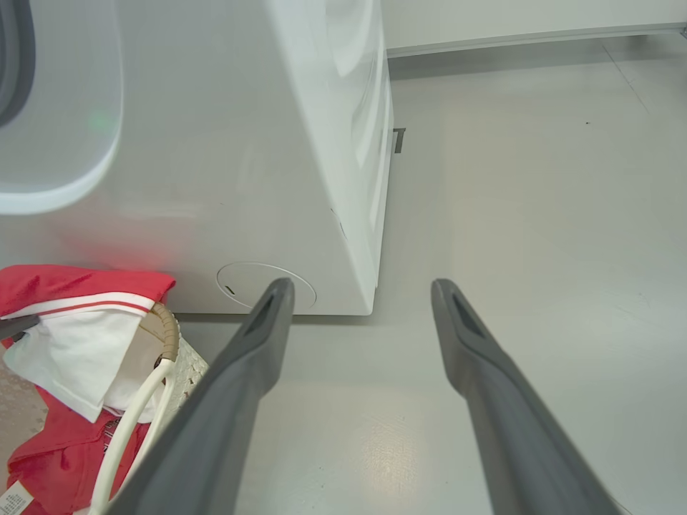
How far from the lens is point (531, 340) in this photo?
0.375 meters

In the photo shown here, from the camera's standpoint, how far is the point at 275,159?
236mm

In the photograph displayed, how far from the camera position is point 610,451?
0.279 m

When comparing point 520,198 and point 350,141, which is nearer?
point 350,141

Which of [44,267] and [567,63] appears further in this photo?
[567,63]

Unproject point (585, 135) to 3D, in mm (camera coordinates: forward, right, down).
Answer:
(592, 404, -205)

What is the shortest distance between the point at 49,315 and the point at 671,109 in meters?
0.895

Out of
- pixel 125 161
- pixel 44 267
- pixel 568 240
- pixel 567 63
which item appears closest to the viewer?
pixel 125 161

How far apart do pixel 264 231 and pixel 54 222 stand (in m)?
0.206

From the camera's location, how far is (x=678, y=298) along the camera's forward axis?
14.04 inches

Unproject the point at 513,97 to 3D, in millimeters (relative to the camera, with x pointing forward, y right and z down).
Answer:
(725, 342, -324)

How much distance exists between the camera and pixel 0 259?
0.366 meters

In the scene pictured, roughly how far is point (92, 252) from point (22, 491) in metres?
0.258

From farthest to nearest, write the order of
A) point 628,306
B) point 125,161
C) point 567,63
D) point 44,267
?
point 567,63
point 628,306
point 44,267
point 125,161

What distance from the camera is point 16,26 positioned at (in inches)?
8.12

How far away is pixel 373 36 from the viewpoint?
1.612ft

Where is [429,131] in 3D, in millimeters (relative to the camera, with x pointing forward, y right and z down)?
(721, 168, -253)

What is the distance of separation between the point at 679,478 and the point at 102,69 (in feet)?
1.674

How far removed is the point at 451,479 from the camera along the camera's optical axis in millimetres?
301

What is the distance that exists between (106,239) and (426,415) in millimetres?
354

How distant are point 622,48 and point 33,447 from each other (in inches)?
46.33

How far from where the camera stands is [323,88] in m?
0.254
